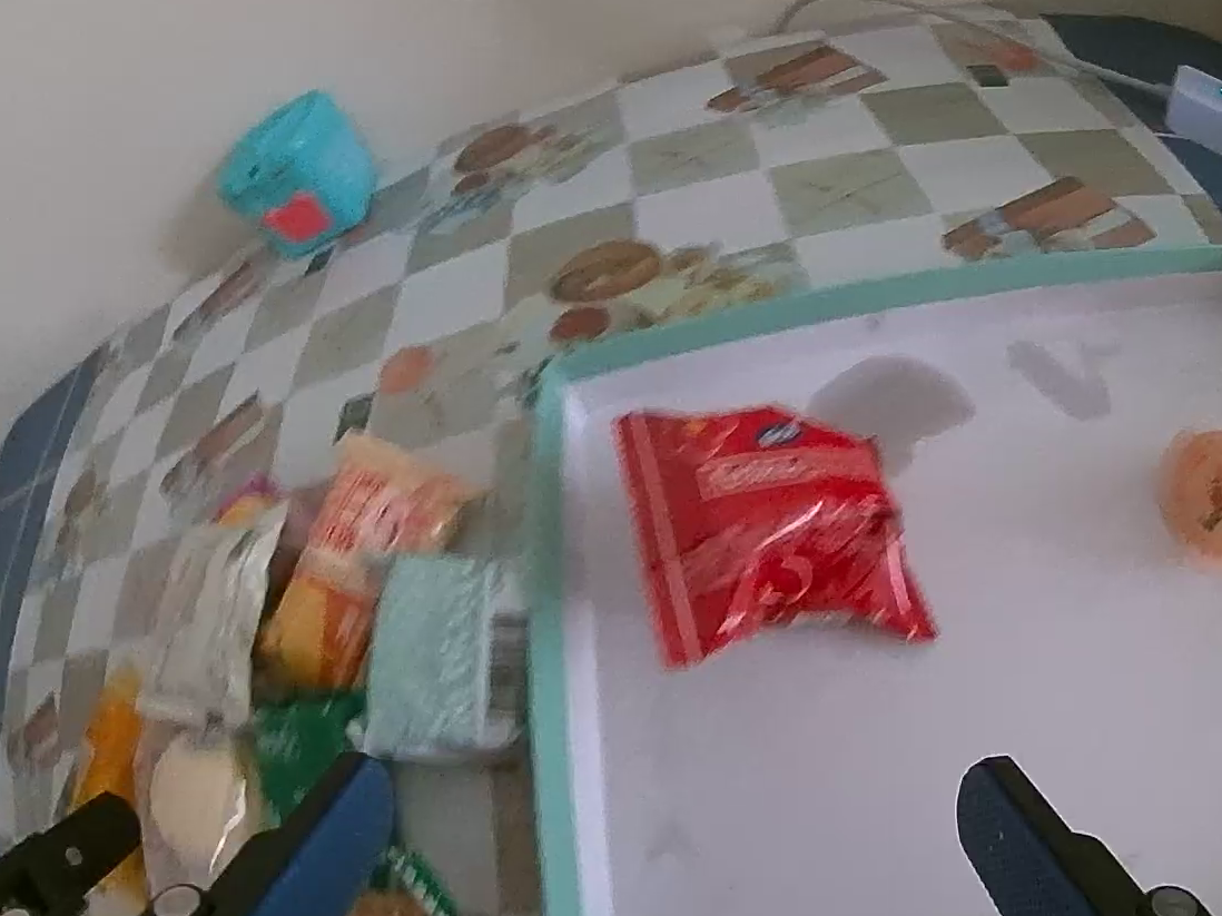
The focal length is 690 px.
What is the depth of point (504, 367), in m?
0.281
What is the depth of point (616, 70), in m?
0.367
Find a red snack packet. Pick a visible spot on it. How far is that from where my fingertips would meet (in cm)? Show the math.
Where the fingertips would meet: at (674, 745), depth ~ 12.9 cm
Red snack packet: at (765, 513), depth ~ 16.5 cm
Forward = object depth - fingertip depth = 16.5 - 12.9 = 3.6 cm
Right of the fingertips ~ 2.2 cm
Down from the fingertips ~ -4.7 cm
Total distance = sqrt(forward**2 + right**2 + down**2) = sqrt(3.6**2 + 2.2**2 + (-4.7)**2) = 6.3 cm
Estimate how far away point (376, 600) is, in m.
0.220
